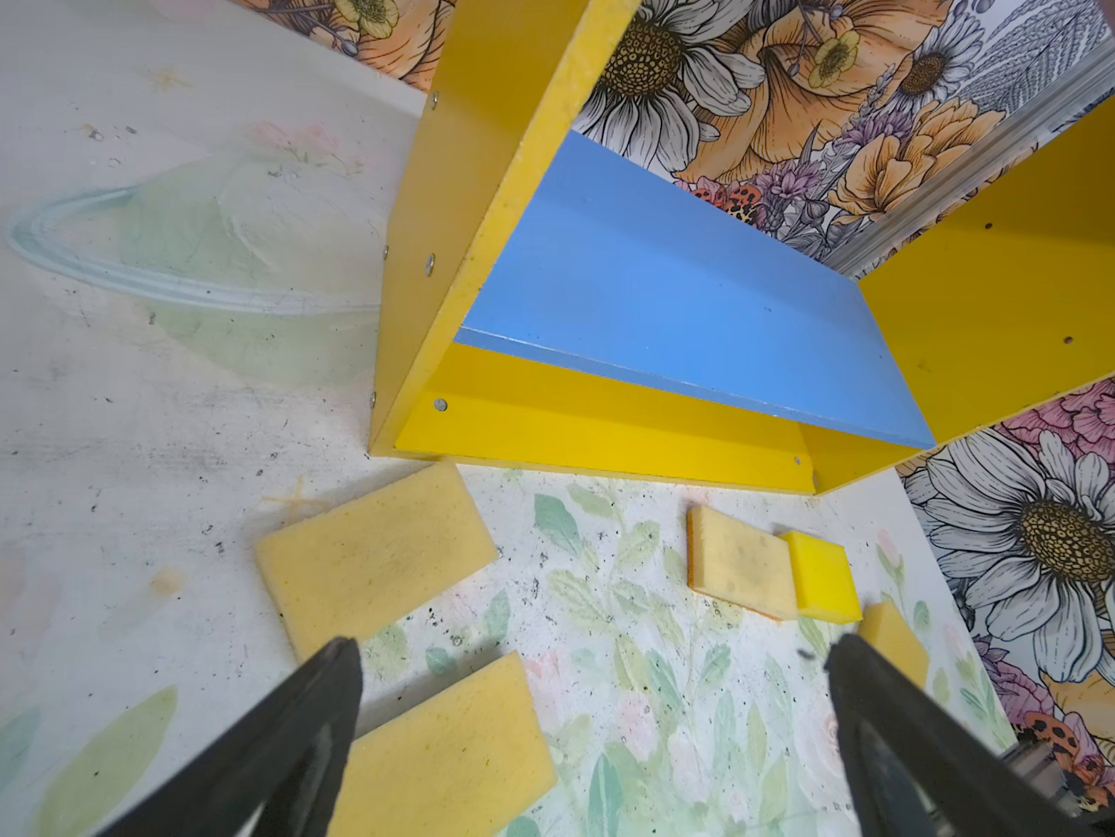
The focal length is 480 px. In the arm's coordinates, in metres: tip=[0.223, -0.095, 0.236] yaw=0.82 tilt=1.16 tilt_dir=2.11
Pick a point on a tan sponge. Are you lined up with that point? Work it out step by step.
Tan sponge: at (373, 559)
Spot straight below the gripper: (362, 726)
Offset right in the picture ≈ -0.016 m, after correcting for the viewing angle (in raw pixels, the point is right of the landing spot)
Offset up in the picture ≈ 0.073 m
Picture right, in the arm's axes = (cos(yaw), sin(yaw)) = (cos(0.82), sin(0.82)) = (0.682, 0.731)
Picture up, in the arm's axes = (-sin(yaw), cos(yaw)) = (-0.731, 0.682)
Move = offset right × picture right + offset up × picture up = -0.016 × (0.682, 0.731) + 0.073 × (-0.731, 0.682) = (-0.064, 0.038) m
Goal = tip + move = (0.223, -0.095) + (-0.064, 0.038) = (0.159, -0.057) m
Distance to move = √((-0.064)² + 0.038²) = 0.074 m
Lined up (within 0.02 m)? 0.074 ≥ 0.02, so no
